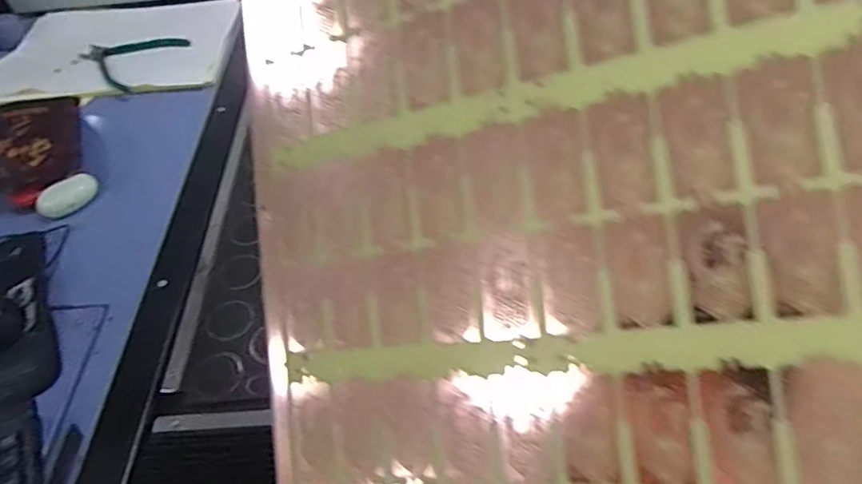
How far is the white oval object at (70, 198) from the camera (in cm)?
67.0
